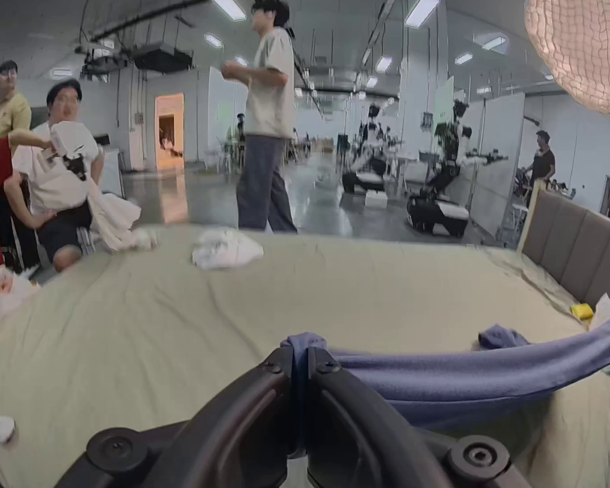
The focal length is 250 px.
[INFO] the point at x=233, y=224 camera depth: 247.4 centimetres
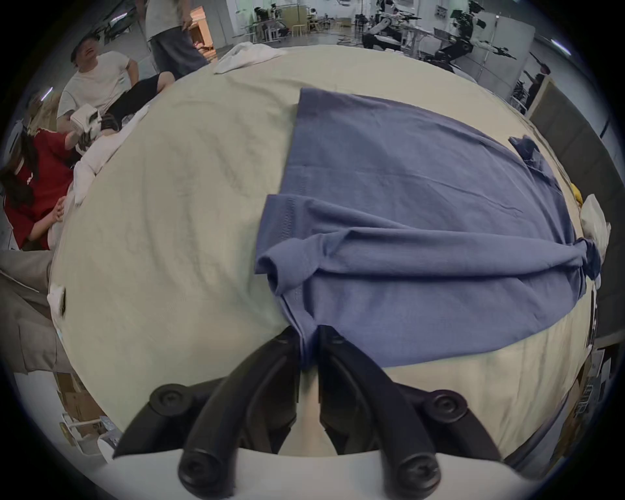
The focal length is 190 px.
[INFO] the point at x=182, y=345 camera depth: 11.9 centimetres
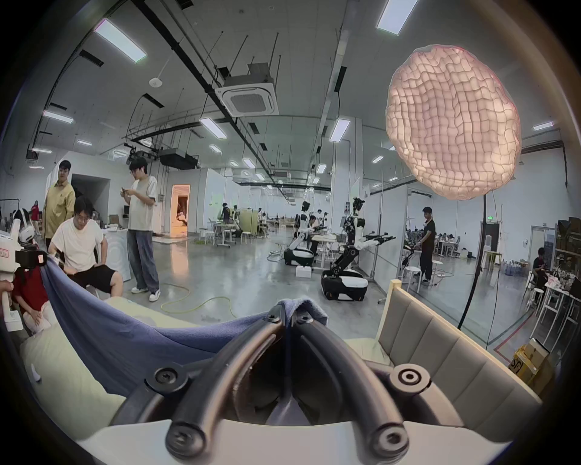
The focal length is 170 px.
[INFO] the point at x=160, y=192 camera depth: 577.9 centimetres
